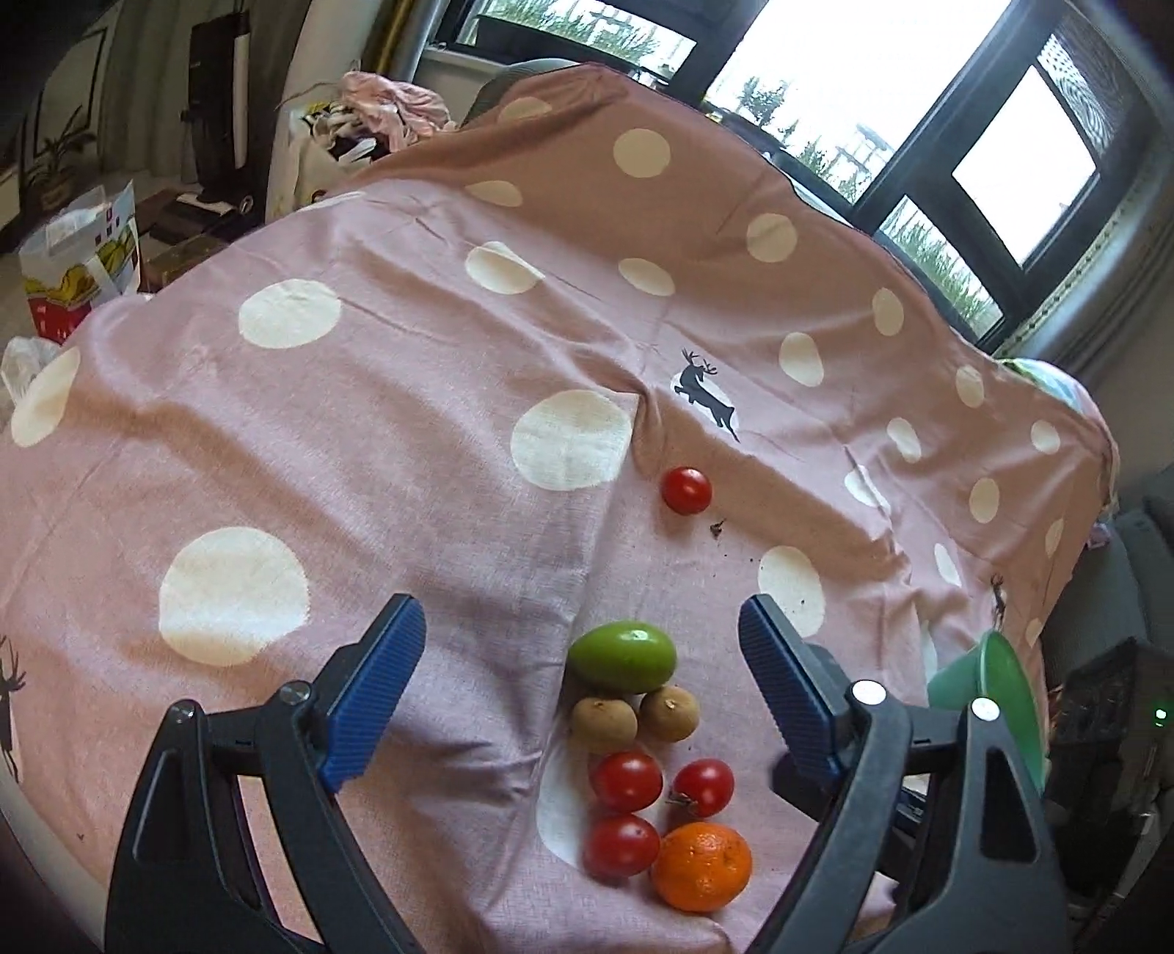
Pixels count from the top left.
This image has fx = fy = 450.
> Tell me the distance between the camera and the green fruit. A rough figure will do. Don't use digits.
Seven inches
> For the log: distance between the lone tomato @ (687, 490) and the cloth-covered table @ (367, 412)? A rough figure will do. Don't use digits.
Seven inches
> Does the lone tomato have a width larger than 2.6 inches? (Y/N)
N
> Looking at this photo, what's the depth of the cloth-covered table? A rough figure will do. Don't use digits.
Eight inches
